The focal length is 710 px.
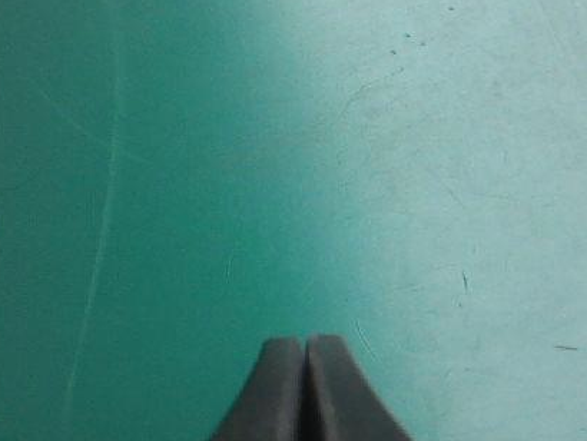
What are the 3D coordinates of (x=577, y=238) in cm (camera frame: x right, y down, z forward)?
(13.1, 0.8, 32.8)

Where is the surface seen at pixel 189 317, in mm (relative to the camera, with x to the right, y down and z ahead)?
(-51, 48, 349)

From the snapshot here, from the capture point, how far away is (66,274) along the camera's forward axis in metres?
0.373

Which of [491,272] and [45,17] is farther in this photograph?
[45,17]

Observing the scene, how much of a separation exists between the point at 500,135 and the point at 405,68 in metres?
0.066

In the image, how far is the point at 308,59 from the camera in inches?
15.79

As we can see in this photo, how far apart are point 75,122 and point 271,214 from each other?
0.137 meters

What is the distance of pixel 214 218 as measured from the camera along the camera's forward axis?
0.370m

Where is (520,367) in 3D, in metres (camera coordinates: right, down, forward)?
(0.098, 0.063, 0.309)

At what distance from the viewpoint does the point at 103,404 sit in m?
0.340

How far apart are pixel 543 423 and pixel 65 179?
0.274 m

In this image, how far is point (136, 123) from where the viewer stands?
0.406 metres

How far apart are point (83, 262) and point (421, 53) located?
214mm

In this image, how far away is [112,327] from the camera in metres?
0.355

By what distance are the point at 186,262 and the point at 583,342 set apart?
190 millimetres

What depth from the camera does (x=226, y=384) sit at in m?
0.332

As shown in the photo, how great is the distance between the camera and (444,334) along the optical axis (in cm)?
32.1

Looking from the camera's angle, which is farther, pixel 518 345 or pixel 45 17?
pixel 45 17

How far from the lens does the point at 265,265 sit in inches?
13.89

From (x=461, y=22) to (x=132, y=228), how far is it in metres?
0.213
